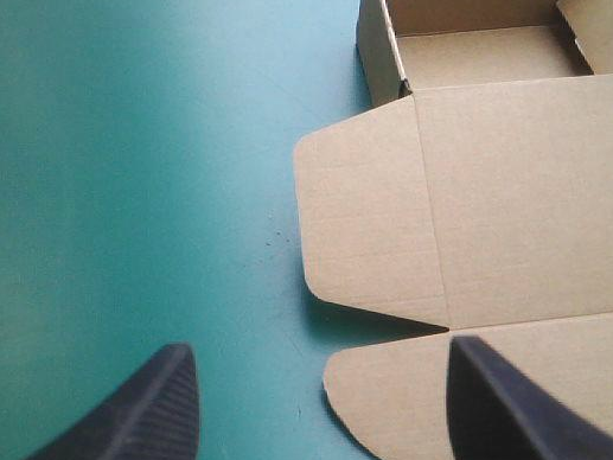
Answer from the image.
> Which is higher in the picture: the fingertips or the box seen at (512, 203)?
the box seen at (512, 203)
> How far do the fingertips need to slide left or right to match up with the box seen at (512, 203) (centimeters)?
13.2 right
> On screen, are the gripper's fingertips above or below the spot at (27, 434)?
above
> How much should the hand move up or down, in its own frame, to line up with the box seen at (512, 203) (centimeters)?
5.3 down
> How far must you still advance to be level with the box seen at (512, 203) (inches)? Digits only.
10.7
